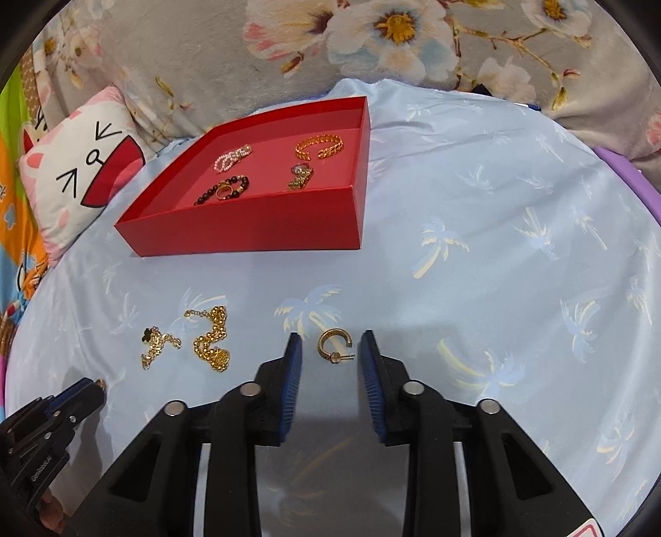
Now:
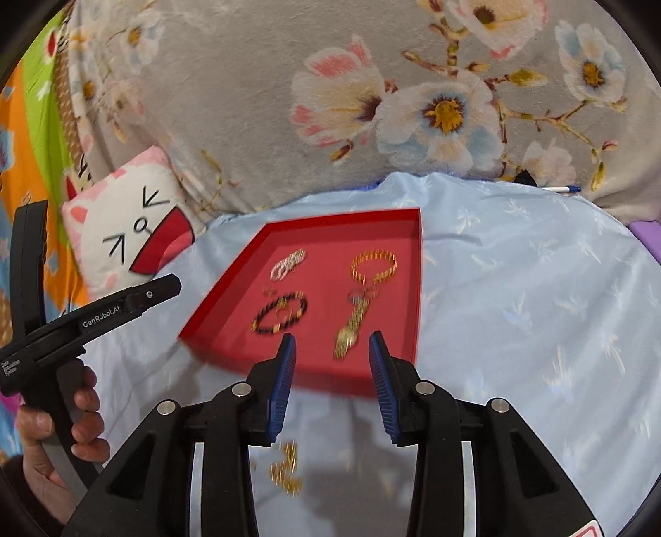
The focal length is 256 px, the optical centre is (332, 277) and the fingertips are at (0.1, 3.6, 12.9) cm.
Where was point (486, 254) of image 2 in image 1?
[437, 137]
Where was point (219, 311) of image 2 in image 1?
[160, 202]
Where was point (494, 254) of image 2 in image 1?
[446, 136]
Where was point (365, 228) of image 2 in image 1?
[311, 119]
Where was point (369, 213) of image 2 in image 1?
[314, 104]
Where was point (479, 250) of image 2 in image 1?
[429, 134]
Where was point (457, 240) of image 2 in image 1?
[406, 126]
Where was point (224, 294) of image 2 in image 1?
[167, 186]
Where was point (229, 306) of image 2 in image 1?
[172, 198]
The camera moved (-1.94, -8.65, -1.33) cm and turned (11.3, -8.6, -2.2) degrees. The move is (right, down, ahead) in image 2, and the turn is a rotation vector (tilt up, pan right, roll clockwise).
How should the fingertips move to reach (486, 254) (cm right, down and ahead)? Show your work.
Same point in image 1: (437, 137)
Lens distortion: too large to triangulate
Estimated depth ≈ 27.6 cm
Right of the camera ≈ 19.2 cm
Down from the camera ≈ -2.9 cm
Offset = (right, down, depth) − fingertips = (19.2, -2.9, 27.6) − (0.1, 3.6, 12.9) = (19.1, -6.5, 14.7) cm
Would closing now pinch that exact spot? no
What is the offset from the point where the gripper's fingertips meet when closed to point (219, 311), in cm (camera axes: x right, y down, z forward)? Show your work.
Same point in image 1: (160, 202)
Lens distortion: too large to triangulate
Estimated depth ≈ 30.4 cm
Right of the camera ≈ -14.5 cm
Down from the camera ≈ 4.3 cm
Offset = (right, down, depth) − fingertips = (-14.5, 4.3, 30.4) − (0.1, 3.6, 12.9) = (-14.6, 0.7, 17.5) cm
Would closing now pinch that exact spot? no
